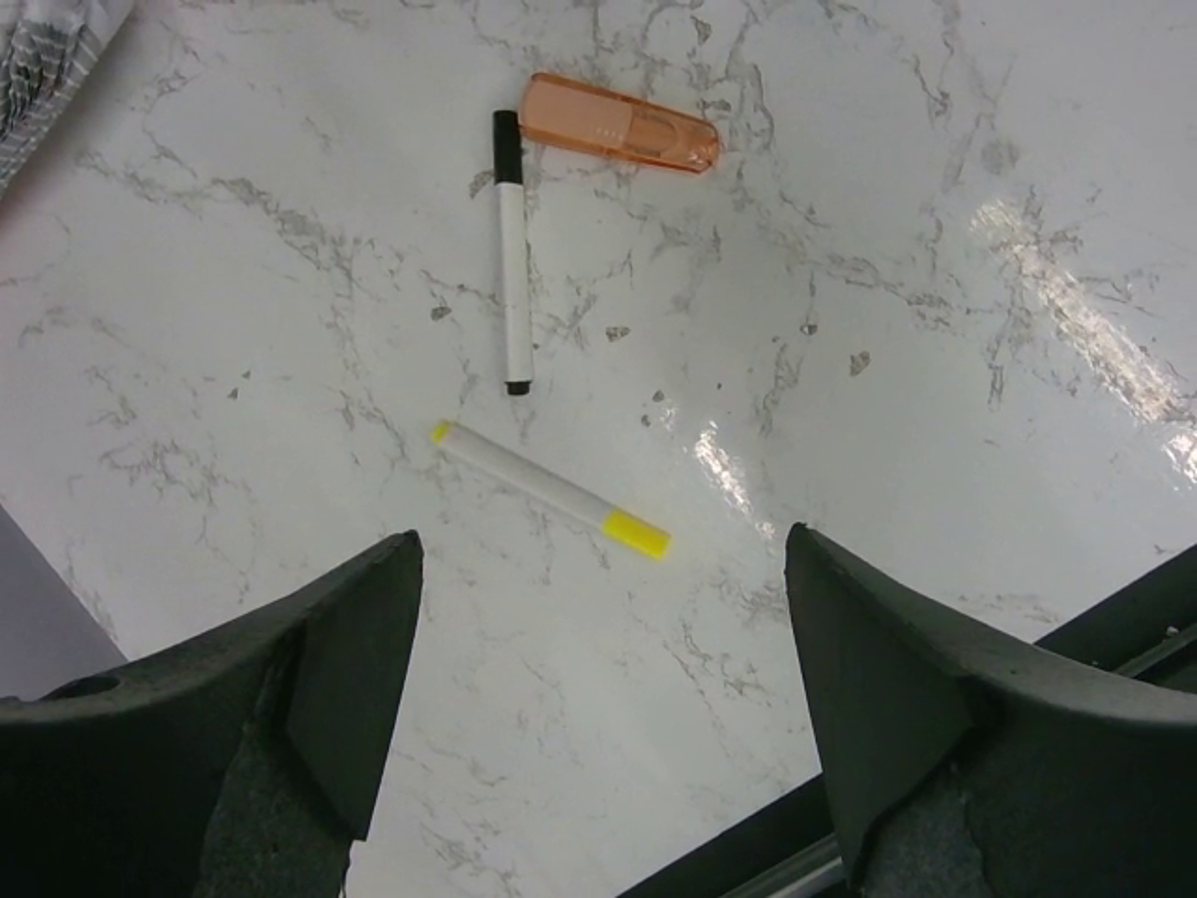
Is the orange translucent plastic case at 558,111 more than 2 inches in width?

no

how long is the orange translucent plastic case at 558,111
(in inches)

approximately 3.3 inches

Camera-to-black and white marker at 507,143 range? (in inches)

approximately 12.4 inches

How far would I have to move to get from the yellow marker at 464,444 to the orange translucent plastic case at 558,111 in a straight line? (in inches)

approximately 5.9 inches

